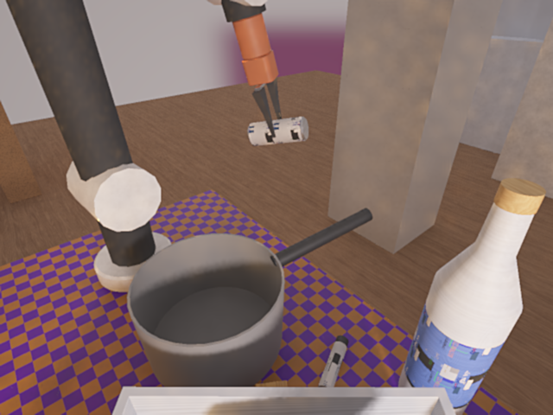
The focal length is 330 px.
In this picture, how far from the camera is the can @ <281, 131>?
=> Roughly 738mm
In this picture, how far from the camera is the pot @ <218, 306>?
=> Roughly 539mm
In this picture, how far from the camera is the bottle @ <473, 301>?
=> Roughly 294mm
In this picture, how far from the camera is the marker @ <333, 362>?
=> Roughly 441mm
